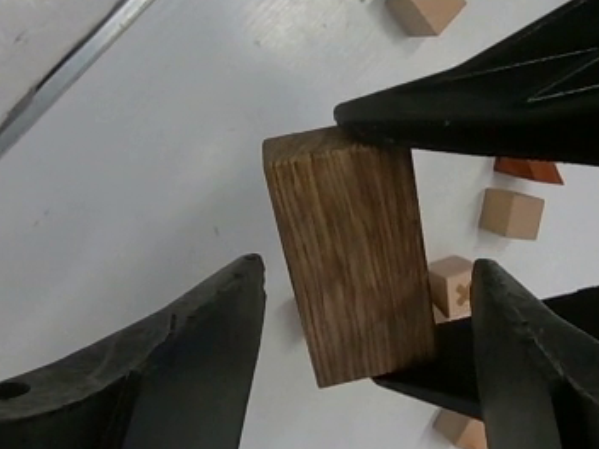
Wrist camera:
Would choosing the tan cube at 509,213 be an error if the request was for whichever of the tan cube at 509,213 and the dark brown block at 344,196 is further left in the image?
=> Yes
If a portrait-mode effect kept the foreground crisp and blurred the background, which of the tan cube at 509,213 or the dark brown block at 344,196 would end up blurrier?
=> The tan cube
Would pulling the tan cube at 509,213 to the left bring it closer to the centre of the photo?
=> Yes
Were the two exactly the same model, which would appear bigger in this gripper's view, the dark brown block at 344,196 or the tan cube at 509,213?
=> The dark brown block
